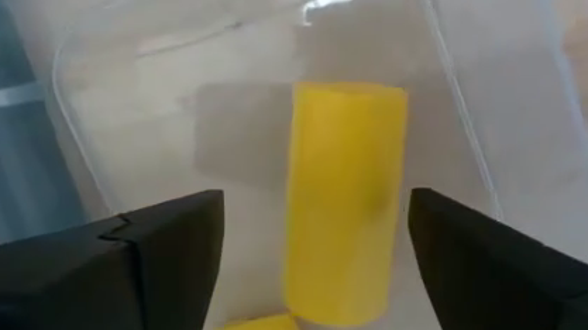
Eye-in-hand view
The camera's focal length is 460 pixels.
How far off is the yellow bar from the hand's fingertips (millimeters)? Answer in JSON.

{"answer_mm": 10}

